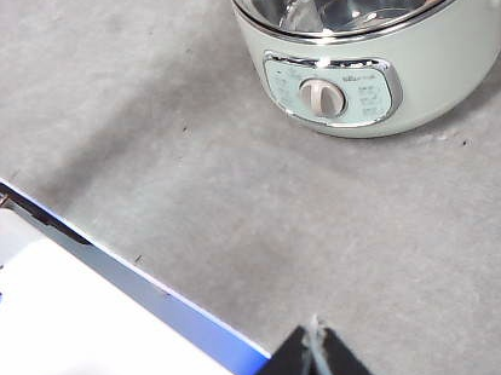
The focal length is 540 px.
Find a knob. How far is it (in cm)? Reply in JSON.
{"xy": [323, 96], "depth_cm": 44.1}
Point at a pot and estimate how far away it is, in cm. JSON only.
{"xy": [372, 38], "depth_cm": 40.2}
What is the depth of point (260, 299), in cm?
47.2
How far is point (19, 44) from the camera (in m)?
0.742
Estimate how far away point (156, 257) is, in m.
0.518
